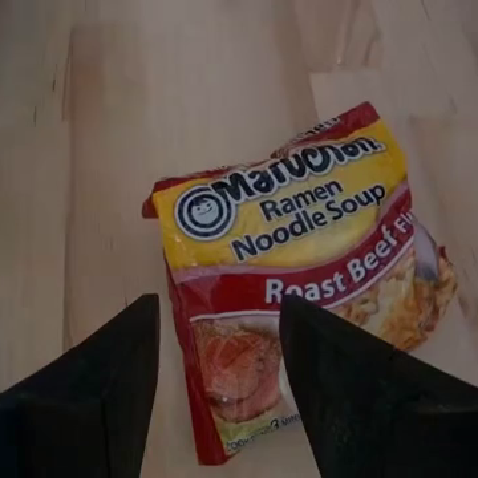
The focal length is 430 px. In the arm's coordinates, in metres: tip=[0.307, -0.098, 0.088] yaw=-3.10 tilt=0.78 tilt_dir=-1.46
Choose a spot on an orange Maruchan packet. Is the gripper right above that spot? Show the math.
Orange Maruchan packet: at (288, 225)
Where the gripper would land: (226, 356)
Error right in the image ≈ 0.027 m
Error up in the image ≈ 0.048 m
Image right, in the arm's axes = (cos(yaw), sin(yaw)) = (cos(-3.10), sin(-3.10)) = (-0.999, -0.042)
Image up, in the arm's axes = (-sin(yaw), cos(yaw)) = (0.042, -0.999)
Move = error right * image right + error up * image up = 0.027 * (-0.999, -0.042) + 0.048 * (0.042, -0.999) = (-0.025, -0.049) m
Goal = tip + move = (0.307, -0.098) + (-0.025, -0.049) = (0.282, -0.147) m
Distance to move = sqrt((-0.025)^2 + (-0.049)^2) = 0.055 m
Lined up (within 0.02 m)? 0.055 >= 0.02, so no
